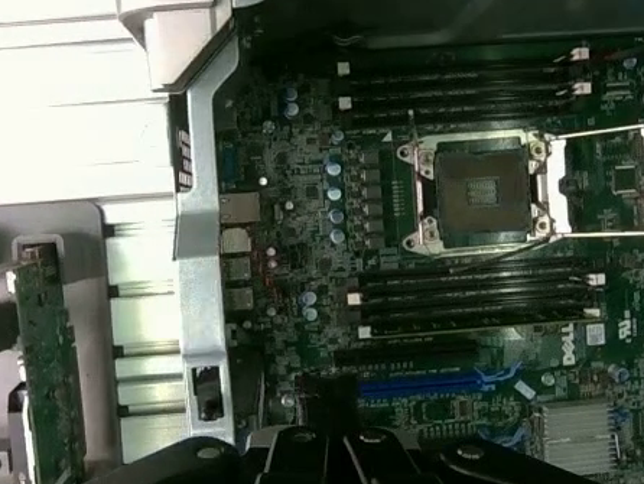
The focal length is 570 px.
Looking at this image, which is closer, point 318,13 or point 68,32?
point 318,13

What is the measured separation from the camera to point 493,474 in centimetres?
9.9

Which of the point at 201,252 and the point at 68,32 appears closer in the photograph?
the point at 201,252

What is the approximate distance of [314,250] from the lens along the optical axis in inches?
13.91

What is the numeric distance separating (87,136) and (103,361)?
0.147 metres

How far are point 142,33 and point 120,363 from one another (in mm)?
230

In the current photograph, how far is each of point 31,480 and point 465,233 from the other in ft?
0.923

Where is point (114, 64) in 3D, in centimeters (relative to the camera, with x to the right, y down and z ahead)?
(-13.4, -11.5, 35.8)

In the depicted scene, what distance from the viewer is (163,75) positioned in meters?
0.201

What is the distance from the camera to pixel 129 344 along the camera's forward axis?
368 mm

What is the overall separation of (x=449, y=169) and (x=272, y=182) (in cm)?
11.0

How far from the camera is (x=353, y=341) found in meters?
0.357

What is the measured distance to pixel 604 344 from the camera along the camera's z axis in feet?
1.211

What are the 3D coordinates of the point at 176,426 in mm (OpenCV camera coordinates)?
(-96, 122, 372)

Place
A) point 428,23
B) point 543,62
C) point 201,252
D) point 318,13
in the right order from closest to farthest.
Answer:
point 201,252 → point 318,13 → point 428,23 → point 543,62

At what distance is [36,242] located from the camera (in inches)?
12.58

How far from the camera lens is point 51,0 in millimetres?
353

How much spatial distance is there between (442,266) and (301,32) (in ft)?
0.535

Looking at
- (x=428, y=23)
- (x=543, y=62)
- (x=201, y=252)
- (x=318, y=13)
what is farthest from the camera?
(x=543, y=62)

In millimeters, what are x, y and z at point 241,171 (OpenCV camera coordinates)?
(-49, -43, 345)

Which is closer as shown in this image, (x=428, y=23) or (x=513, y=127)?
(x=428, y=23)

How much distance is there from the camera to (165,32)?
19.9cm

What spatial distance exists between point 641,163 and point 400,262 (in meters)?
0.148
